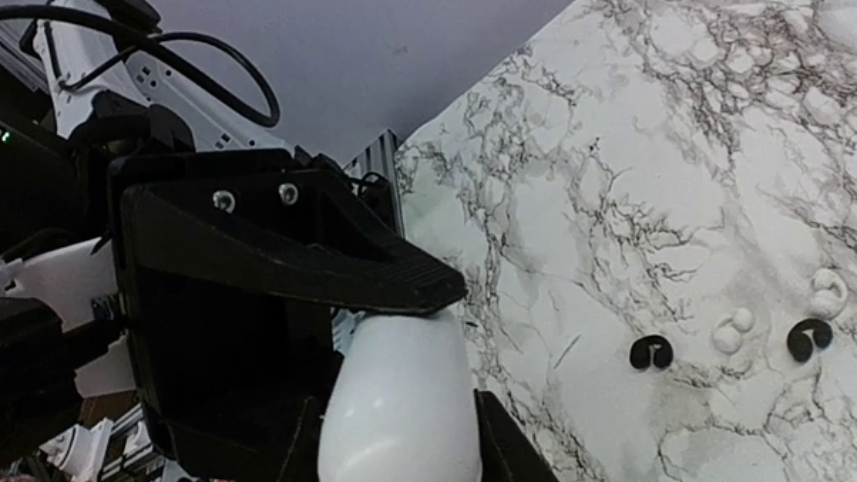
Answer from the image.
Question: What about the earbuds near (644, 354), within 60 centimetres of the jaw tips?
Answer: Yes

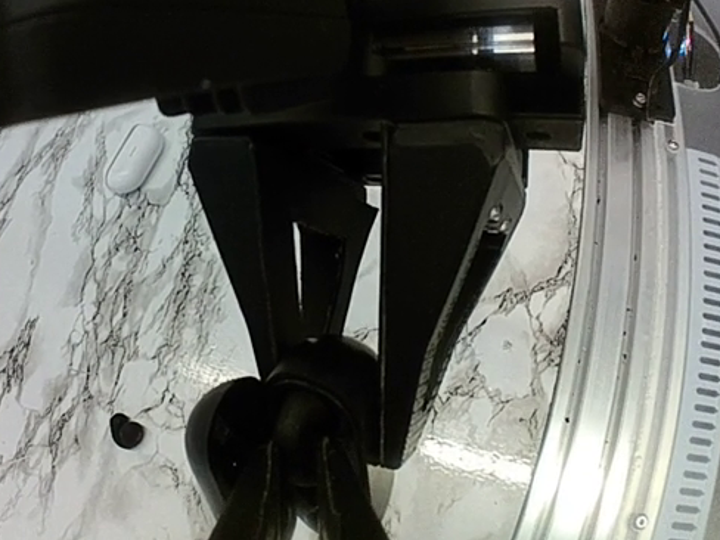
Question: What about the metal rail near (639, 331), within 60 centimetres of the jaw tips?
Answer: Yes

